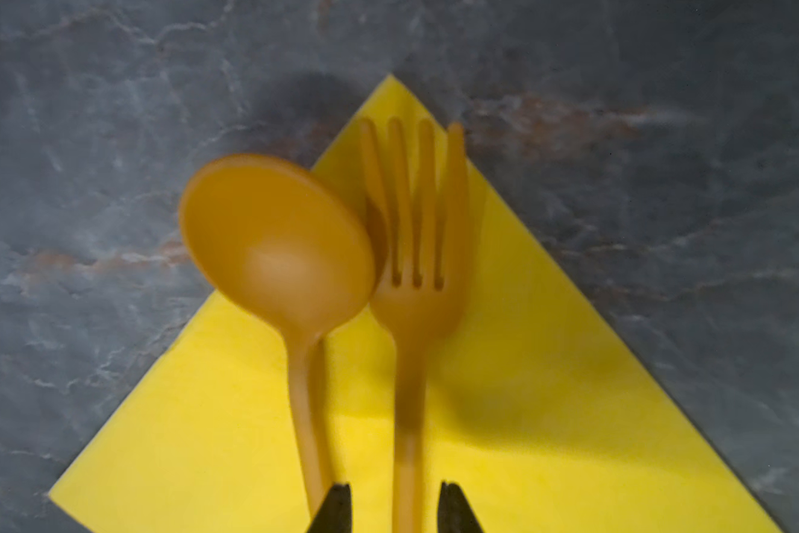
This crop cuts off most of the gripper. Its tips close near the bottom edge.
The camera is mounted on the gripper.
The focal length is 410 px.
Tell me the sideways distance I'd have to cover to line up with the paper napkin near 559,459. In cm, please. 4.4 cm to the right
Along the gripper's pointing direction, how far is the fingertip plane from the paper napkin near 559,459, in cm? 1.1 cm
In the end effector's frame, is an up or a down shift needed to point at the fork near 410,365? up
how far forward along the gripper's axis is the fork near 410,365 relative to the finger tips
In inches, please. 0.7 in
